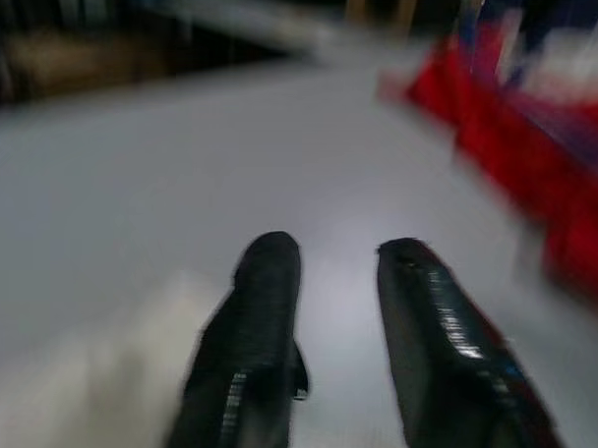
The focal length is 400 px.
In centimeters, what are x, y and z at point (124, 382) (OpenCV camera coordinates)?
(-7.0, 6.4, 15.9)

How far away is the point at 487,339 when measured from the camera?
0.199ft

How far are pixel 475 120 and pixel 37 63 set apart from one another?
993 mm

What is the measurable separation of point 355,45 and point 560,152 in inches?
22.96

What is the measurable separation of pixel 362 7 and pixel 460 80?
624 mm

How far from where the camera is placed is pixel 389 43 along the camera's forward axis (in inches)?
34.58

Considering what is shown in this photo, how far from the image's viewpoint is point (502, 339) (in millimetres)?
62

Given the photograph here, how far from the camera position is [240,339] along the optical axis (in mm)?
61

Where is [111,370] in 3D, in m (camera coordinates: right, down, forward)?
(-0.078, 0.061, 0.164)

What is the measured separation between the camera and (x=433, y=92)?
559 mm

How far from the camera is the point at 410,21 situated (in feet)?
3.257

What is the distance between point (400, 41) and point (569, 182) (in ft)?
2.169

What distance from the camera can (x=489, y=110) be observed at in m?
0.490

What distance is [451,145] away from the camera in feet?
1.560

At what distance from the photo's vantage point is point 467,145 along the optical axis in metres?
0.464

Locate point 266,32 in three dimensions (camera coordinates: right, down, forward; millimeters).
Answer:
(-76, -439, 908)

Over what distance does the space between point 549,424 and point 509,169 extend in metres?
0.409

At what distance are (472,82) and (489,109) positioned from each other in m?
0.069
